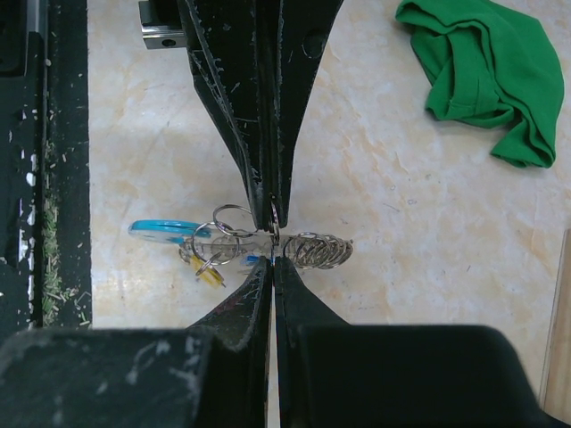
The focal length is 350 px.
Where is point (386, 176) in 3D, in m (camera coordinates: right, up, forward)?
(0.107, 0.043, 0.369)

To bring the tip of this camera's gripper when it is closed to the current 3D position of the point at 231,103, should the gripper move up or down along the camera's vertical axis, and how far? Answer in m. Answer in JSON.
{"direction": "up", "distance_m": 0.058}

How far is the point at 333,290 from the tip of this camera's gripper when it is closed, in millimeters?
191

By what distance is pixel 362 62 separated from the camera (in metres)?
0.398

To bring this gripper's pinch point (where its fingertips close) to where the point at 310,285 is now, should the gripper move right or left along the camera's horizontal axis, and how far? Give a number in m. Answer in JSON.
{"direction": "right", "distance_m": 0.026}

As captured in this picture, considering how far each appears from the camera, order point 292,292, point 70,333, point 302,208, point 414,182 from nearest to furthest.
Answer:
point 70,333
point 292,292
point 302,208
point 414,182

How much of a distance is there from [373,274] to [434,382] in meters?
0.319

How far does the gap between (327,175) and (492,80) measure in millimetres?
210

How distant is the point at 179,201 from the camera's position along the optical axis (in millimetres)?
317

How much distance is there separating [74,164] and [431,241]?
355 mm

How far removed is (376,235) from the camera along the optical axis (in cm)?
35.0

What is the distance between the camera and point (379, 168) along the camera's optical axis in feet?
1.211

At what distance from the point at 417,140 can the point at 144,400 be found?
406 millimetres

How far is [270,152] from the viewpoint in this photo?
0.436 ft

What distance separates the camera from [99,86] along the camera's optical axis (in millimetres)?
328

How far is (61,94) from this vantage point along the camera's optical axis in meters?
0.330

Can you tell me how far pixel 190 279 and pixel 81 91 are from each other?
209 millimetres

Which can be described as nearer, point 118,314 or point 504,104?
point 118,314

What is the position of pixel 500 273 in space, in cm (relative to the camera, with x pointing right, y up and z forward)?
(22.9, -6.0, 37.0)

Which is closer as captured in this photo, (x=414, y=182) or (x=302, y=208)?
(x=302, y=208)

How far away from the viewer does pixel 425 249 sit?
1.173ft

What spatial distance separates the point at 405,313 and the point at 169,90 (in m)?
0.316

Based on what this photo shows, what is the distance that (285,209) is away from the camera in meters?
0.150

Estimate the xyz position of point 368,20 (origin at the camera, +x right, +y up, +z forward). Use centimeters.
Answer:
(9.9, 23.5, 41.5)

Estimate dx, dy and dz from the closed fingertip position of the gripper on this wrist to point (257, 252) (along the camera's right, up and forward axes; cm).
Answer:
(-0.9, 0.3, 1.5)

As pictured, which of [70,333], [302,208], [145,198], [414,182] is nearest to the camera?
[70,333]

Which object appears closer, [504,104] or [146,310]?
[146,310]
